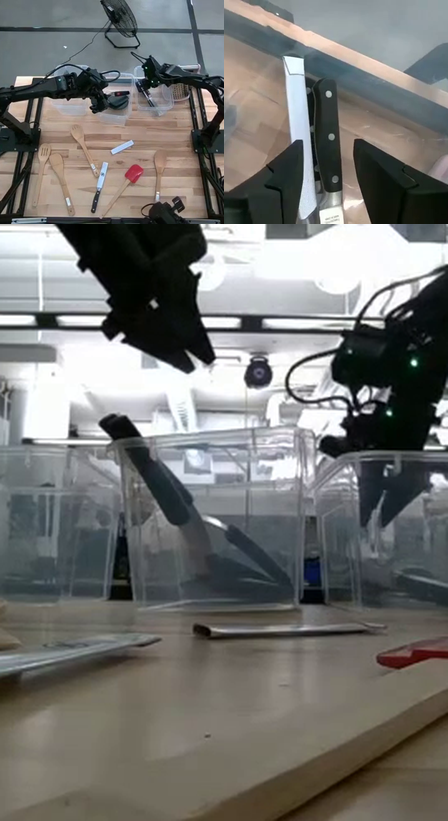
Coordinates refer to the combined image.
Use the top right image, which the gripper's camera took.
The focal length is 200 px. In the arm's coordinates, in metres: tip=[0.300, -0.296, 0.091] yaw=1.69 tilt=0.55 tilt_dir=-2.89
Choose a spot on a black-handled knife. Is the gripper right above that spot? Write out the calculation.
Black-handled knife: pixel (327, 134)
Going straight down, the gripper lands at: (330, 147)
Gap right in the image ≈ -0.003 m
Gap up in the image ≈ 0.010 m
Image right, in the arm's axes = (cos(yaw), sin(yaw)) = (cos(1.69), sin(1.69)) = (-0.119, 0.993)
Image up, in the arm's axes = (-sin(yaw), cos(yaw)) = (-0.993, -0.119)
Move = gap right · image right + gap up · image up = -0.003 · (-0.119, 0.993) + 0.010 · (-0.993, -0.119) = (-0.010, -0.004) m
New position = tip + move = (0.300, -0.296) + (-0.010, -0.004) = (0.290, -0.300) m
Distance to move = √((-0.010)² + (-0.004)²) = 0.011 m
Lined up (within 0.02 m)? 0.011 < 0.02, so yes
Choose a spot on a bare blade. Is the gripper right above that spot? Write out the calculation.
Bare blade: pixel (295, 118)
Going straight down, the gripper lands at: (330, 147)
Gap right in the image ≈ -0.027 m
Gap up in the image ≈ 0.020 m
Image right, in the arm's axes = (cos(yaw), sin(yaw)) = (cos(1.69), sin(1.69)) = (-0.119, 0.993)
Image up, in the arm's axes = (-sin(yaw), cos(yaw)) = (-0.993, -0.119)
Move = gap right · image right + gap up · image up = -0.027 · (-0.119, 0.993) + 0.020 · (-0.993, -0.119) = (-0.017, -0.029) m
New position = tip + move = (0.300, -0.296) + (-0.017, -0.029) = (0.283, -0.325) m
Distance to move = √((-0.017)² + (-0.029)²) = 0.034 m
Lined up (within 0.02 m)? 0.034 ≥ 0.02, so no
